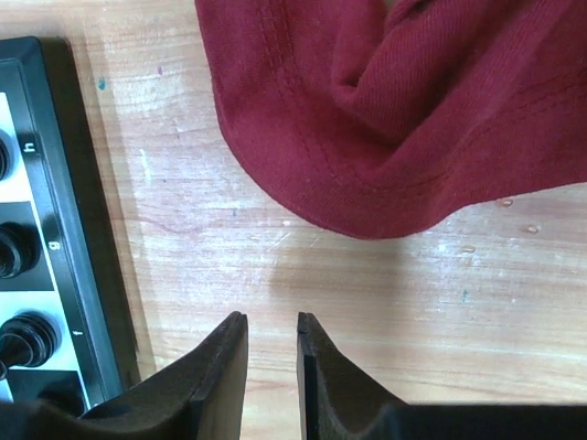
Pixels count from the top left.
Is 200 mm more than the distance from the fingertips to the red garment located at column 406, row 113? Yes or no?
Yes
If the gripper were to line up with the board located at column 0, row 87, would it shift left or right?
Left
